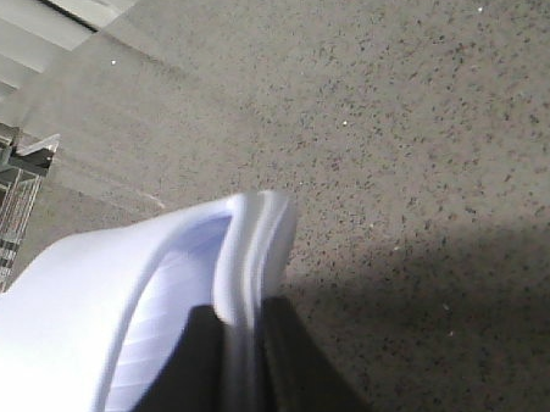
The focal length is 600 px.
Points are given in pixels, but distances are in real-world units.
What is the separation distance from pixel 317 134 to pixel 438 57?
93 millimetres

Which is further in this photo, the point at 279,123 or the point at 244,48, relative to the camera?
the point at 244,48

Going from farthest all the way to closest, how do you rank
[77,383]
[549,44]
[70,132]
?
[70,132] > [549,44] > [77,383]

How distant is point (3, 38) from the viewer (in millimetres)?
1022

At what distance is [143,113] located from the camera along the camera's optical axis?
65.0 centimetres

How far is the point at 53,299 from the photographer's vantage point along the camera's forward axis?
0.179 m

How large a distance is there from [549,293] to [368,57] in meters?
0.196

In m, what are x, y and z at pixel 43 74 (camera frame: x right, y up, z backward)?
(-0.439, 0.248, -1.107)

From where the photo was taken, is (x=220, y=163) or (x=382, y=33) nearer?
(x=382, y=33)

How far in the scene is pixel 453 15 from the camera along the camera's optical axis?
341 mm

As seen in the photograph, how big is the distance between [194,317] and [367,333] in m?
0.211

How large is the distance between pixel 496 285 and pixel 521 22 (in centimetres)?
13.4

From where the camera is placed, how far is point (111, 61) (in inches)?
31.72

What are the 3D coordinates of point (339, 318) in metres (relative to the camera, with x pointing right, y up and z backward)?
(0.034, -0.060, -0.322)

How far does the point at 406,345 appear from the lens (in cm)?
28.4

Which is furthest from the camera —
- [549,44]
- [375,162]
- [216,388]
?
[375,162]

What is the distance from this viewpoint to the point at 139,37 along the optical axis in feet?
2.470

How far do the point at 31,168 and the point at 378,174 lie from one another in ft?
2.615

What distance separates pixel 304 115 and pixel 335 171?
0.066 m

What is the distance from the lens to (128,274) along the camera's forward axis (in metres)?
0.154

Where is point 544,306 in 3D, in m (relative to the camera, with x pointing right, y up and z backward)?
(0.105, -0.039, -0.243)

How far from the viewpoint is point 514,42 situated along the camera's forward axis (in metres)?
0.302
